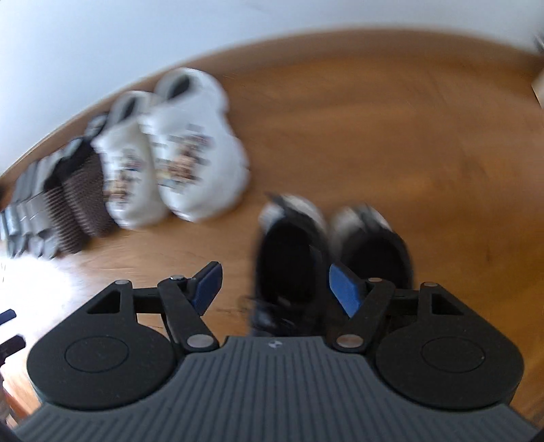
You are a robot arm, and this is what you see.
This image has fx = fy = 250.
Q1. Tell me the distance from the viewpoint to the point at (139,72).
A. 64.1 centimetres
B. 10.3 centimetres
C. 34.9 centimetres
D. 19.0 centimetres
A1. C

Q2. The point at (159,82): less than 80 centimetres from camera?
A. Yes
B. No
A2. A

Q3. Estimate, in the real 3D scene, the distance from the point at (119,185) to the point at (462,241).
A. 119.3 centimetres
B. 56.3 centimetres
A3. B

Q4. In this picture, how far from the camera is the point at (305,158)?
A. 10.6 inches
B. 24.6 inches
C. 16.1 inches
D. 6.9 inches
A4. C

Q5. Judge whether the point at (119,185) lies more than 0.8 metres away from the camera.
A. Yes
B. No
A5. B

